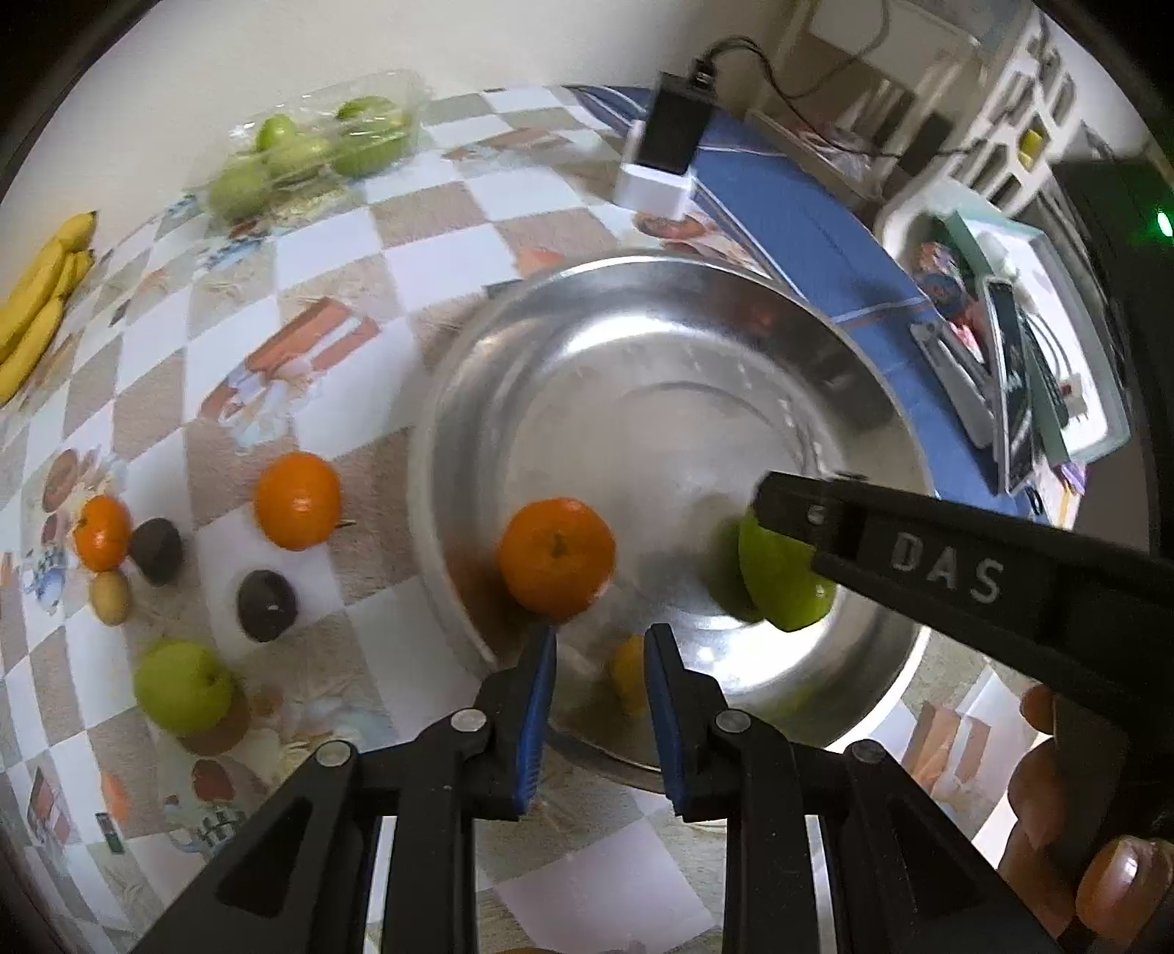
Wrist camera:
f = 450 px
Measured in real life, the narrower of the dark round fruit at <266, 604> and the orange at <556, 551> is the dark round fruit.
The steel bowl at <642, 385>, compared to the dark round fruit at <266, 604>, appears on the right side in the image.
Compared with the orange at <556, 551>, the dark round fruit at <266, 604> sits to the left in the photo.
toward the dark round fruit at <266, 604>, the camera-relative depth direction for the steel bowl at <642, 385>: closer
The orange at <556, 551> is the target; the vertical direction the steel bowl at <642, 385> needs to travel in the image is down.
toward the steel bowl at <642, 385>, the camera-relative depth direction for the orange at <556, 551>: farther
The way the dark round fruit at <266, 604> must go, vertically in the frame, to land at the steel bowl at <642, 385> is up.
